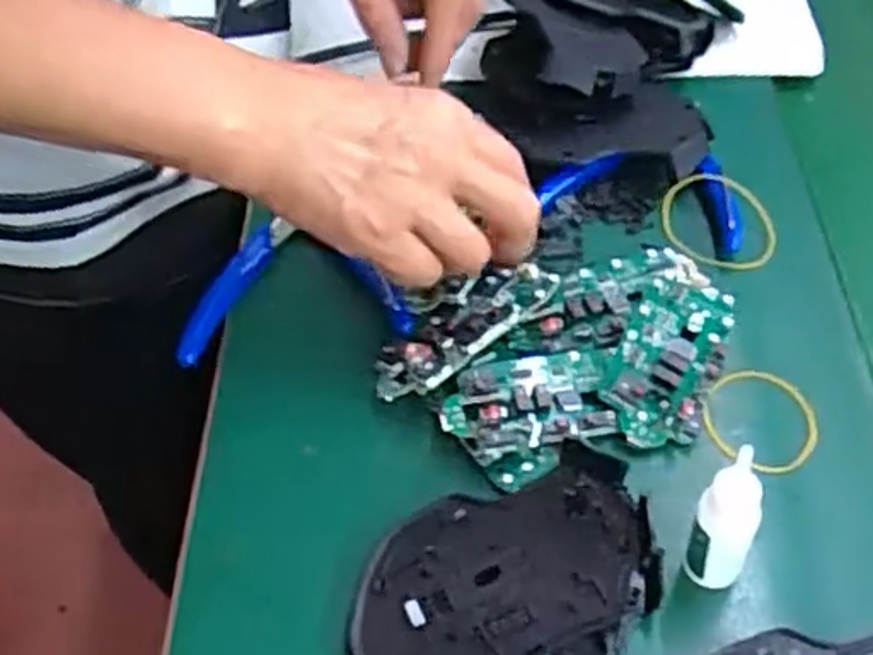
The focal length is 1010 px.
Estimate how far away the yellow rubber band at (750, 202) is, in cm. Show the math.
Endpoints: (660, 227), (777, 227)
True size ≈ 6.0 cm
Size in the image = 777 - 660 = 117 px
Depth = focal length × true size / size in the image = 1010 × 6.0 / 117 = 51.8 cm
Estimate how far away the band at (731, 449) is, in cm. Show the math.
Endpoints: (704, 422), (818, 422)
True size ≈ 5.0 cm
Size in the image = 818 - 704 = 114 px
Depth = focal length × true size / size in the image = 1010 × 5.0 / 114 = 44.3 cm
